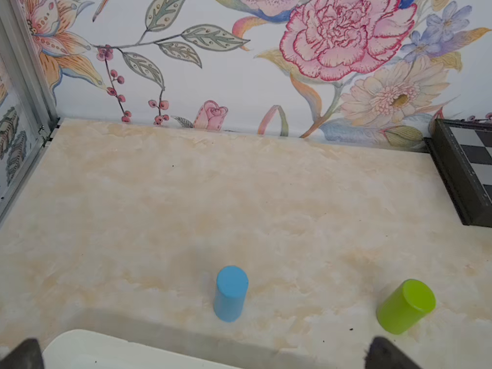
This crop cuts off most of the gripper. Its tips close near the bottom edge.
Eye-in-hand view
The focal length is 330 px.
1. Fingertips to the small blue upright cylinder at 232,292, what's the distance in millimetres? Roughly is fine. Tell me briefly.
Around 209 millimetres, I'd say.
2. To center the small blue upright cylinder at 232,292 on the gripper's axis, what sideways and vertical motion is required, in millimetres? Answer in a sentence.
Go 23 millimetres right and 137 millimetres down.
